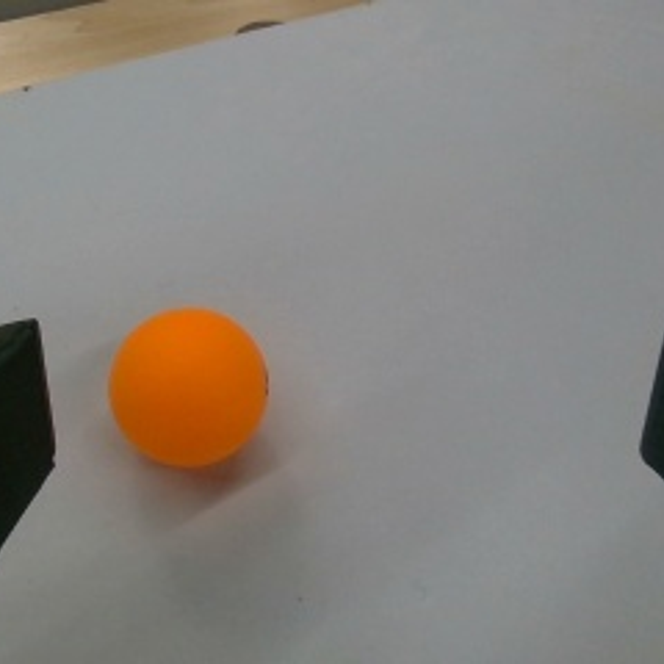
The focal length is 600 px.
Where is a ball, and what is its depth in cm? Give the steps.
Location: (189, 385)
Opposite edges: (188, 308), (188, 468)
Apparent span = 468 - 308 = 160 px
True span ≈ 4.0 cm
Depth = focal length × true span / apparent span = 600 × 4.0 / 160 = 15.0 cm
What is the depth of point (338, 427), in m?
0.177
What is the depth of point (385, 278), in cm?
21.6
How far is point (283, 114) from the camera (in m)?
0.272
